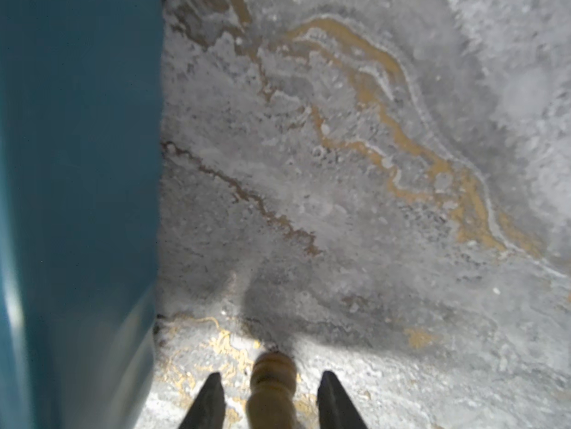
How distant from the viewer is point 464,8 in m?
0.082

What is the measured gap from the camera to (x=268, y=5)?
0.083 m

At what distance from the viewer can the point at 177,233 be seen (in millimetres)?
102

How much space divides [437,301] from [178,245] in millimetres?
88

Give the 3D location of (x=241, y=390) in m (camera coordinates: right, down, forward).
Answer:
(-0.017, 0.062, 0.118)

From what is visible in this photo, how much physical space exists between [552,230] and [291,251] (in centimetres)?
7.9

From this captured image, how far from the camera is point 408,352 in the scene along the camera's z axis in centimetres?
10.9

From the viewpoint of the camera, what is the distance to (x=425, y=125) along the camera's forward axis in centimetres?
9.0

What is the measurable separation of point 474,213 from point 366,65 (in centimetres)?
5.2

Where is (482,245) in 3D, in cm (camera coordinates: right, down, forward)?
(6.1, 0.9, 9.8)

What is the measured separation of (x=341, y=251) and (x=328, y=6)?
0.216 feet

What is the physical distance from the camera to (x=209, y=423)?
7.2 centimetres

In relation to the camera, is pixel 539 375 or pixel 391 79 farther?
pixel 539 375

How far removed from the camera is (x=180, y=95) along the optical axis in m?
0.090

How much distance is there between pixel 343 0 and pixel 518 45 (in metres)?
0.047

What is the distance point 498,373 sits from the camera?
10.9 cm

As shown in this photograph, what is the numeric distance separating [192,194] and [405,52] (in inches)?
2.86

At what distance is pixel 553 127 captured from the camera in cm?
8.9

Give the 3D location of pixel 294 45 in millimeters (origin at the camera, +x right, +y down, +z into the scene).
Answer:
(2, -44, 86)

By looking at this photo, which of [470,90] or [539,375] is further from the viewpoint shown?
[539,375]
